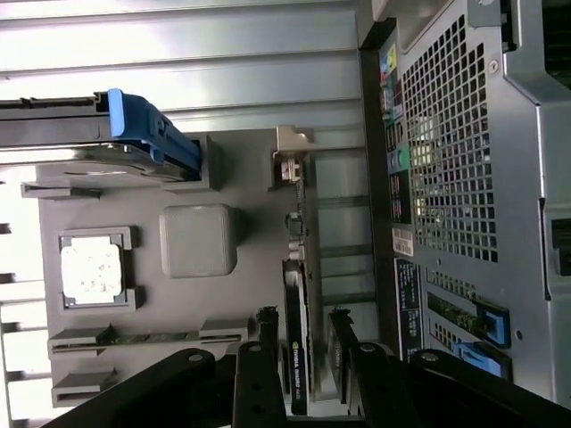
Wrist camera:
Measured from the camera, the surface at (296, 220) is 21cm away.
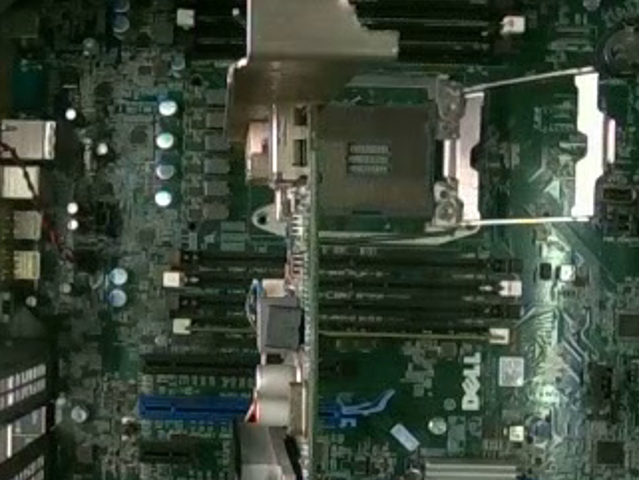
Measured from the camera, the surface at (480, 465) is 36cm away.
